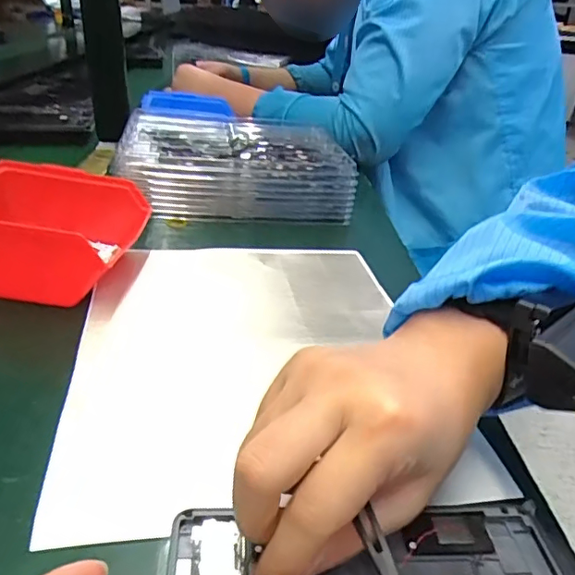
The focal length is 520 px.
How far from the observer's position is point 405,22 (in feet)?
2.536

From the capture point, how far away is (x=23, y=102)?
89.0 cm

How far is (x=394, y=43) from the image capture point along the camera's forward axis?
754mm

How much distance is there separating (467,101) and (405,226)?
22.7 cm

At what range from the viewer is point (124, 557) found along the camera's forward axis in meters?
0.230

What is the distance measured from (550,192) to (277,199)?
0.977ft

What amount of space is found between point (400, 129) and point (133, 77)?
3.263 ft

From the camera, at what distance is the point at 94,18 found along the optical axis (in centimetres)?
63.9

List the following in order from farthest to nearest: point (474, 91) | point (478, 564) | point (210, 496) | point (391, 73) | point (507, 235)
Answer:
1. point (474, 91)
2. point (391, 73)
3. point (210, 496)
4. point (507, 235)
5. point (478, 564)

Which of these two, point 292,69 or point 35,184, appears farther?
point 292,69

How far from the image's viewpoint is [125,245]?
48.5cm

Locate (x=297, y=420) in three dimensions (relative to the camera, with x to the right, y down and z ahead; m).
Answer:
(0.004, 0.049, 0.193)

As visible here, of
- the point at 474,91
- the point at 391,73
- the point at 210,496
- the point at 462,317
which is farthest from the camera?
the point at 474,91

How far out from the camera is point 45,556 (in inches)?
8.93

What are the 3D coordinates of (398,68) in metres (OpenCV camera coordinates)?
(0.164, -0.322, 0.770)

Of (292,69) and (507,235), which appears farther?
(292,69)

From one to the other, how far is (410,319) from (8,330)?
0.270 meters

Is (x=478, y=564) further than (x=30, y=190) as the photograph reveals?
No

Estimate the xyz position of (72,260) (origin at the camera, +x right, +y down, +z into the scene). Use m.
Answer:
(-0.151, -0.019, 0.368)

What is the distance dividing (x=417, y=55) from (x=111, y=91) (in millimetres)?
448

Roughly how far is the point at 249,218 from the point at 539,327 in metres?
0.388

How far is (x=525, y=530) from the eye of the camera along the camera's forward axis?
0.245m

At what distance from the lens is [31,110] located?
2.829 ft
